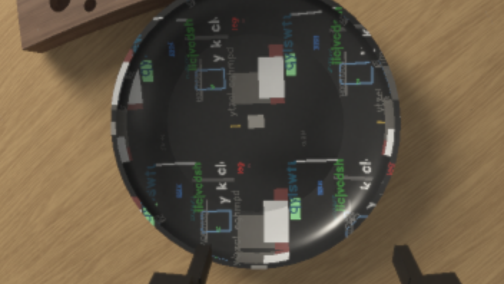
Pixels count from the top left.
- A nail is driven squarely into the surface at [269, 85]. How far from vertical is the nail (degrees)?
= 0
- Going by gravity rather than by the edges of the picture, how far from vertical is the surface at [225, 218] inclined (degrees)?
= 69
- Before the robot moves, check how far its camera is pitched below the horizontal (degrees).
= 81
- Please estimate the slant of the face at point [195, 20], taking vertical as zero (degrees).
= 59
